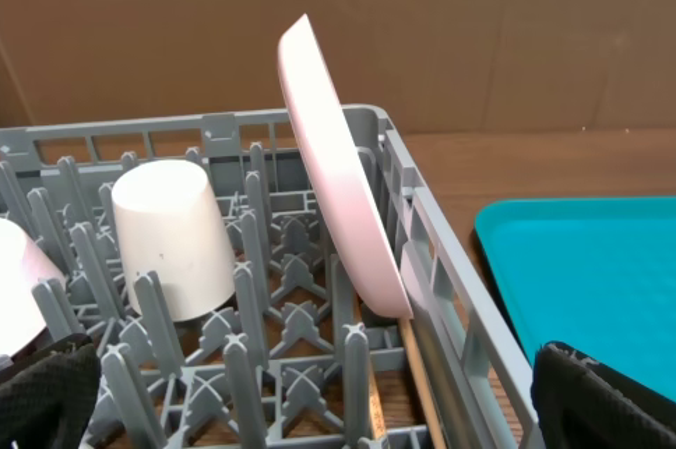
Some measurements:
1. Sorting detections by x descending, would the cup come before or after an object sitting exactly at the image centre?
After.
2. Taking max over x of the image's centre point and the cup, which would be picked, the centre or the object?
The centre.
